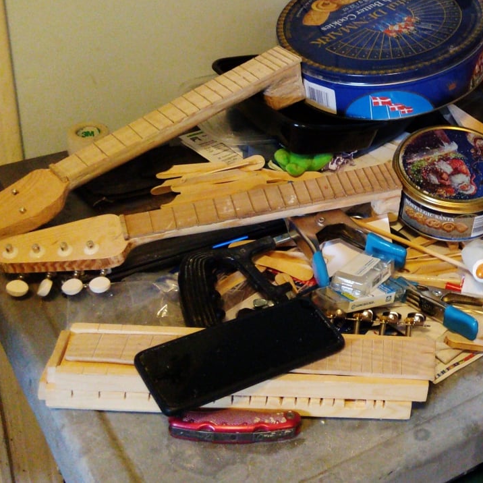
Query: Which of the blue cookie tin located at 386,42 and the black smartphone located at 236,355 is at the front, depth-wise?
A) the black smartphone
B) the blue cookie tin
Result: A
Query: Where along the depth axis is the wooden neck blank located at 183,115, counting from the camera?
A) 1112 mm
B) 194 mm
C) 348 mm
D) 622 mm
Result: A
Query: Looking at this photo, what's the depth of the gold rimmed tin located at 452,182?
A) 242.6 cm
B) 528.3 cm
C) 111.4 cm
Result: C
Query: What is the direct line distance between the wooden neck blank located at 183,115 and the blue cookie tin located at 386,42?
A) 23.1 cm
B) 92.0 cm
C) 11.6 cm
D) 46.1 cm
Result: A
